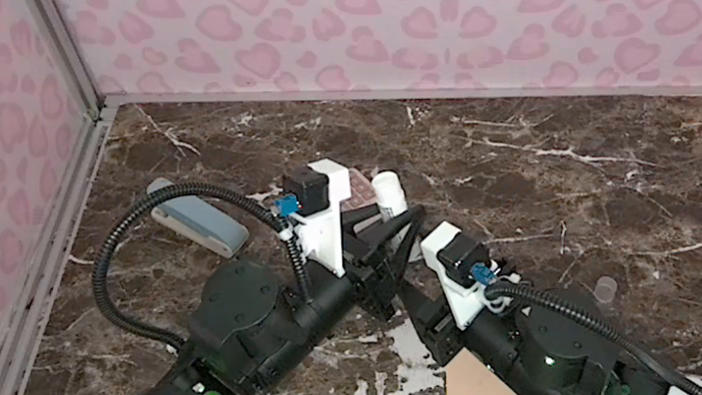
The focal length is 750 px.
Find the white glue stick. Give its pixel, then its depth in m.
(391, 198), 0.664 m
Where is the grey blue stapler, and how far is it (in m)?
(200, 220), 1.027 m
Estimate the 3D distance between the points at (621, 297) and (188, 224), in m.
0.59
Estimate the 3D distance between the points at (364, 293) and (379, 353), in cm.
34.3
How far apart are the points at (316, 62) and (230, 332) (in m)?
0.75
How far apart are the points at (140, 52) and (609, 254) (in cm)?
78.9
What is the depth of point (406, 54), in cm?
121.2
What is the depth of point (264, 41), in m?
1.19
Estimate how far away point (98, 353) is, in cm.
95.1
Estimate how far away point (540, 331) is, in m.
0.55
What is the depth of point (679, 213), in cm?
108.2
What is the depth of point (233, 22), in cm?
116.2
